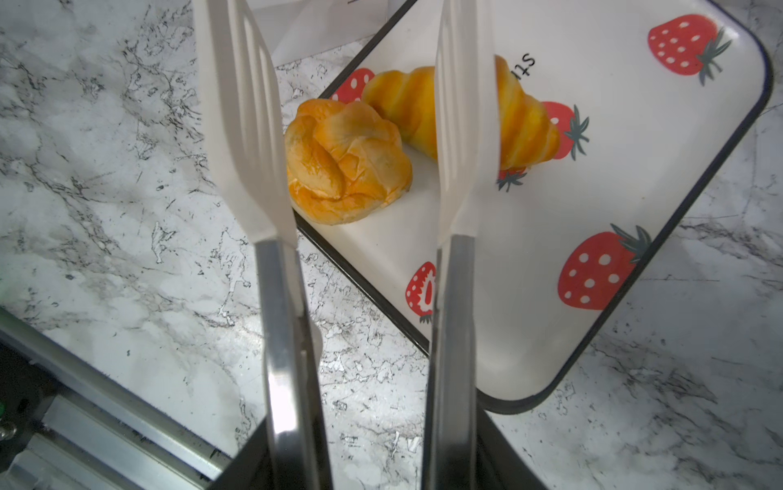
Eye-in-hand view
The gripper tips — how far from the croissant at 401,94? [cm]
18.3
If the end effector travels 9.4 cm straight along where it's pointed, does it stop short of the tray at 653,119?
Yes
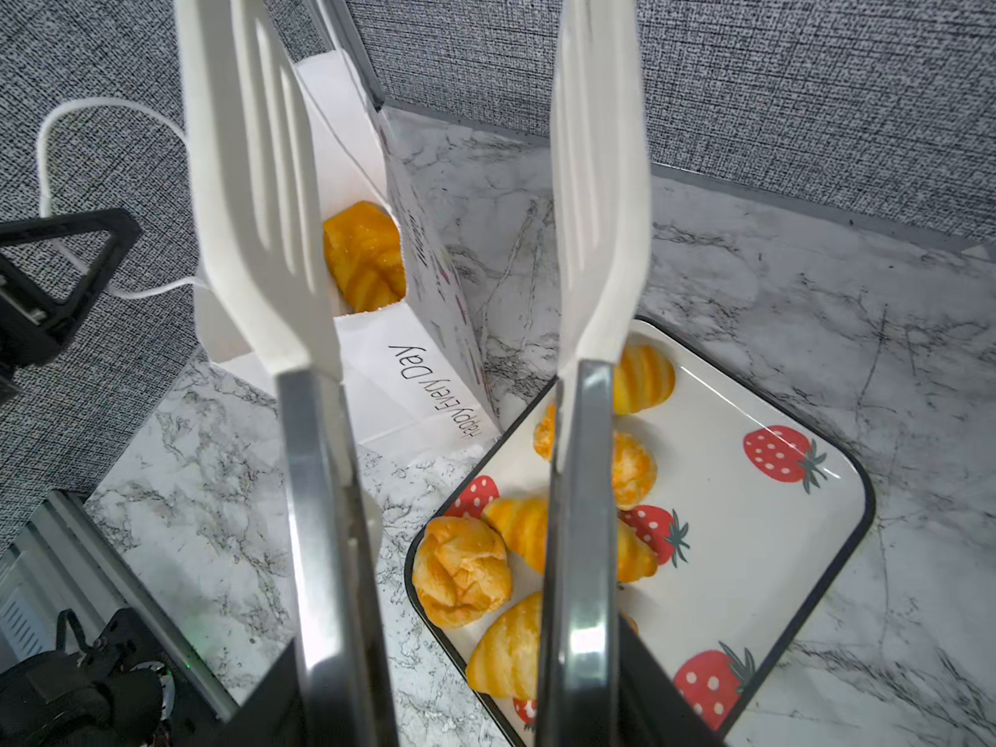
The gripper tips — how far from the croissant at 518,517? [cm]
29.5
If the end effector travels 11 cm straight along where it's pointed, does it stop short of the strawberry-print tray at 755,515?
Yes
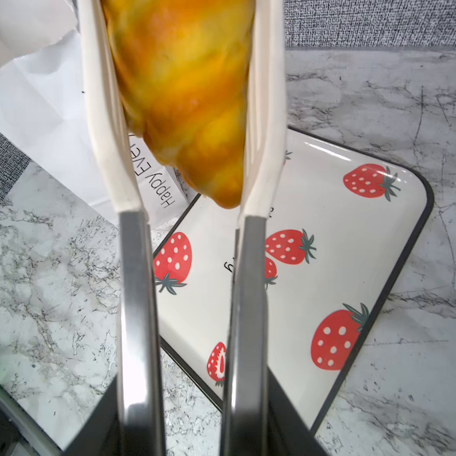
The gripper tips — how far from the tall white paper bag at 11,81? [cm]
23.8
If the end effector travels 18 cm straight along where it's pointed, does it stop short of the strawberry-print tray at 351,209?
Yes
